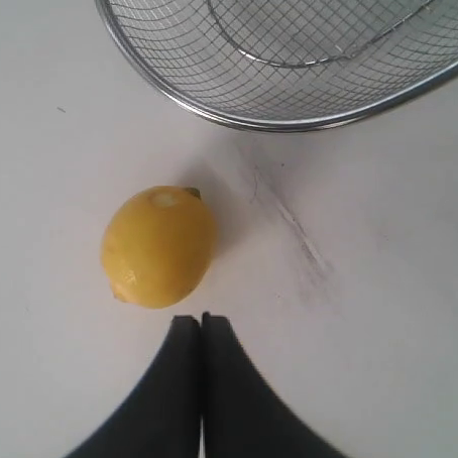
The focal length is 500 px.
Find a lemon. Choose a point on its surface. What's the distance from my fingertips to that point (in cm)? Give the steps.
Where the fingertips would meet: pixel (199, 352), depth ≈ 12.0 cm
Lemon: pixel (158, 247), depth ≈ 23.6 cm
Ahead = object depth − fingertip depth = 23.6 − 12.0 = 11.6 cm
Right of the fingertips ≈ -1.8 cm
Down from the fingertips ≈ -1.9 cm
Total distance = √(ahead² + right² + down²) = √(11.6² + (-1.8)² + (-1.9)²) = 11.9 cm
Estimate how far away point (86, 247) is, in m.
0.30
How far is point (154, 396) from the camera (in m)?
0.08
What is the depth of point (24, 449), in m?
0.29
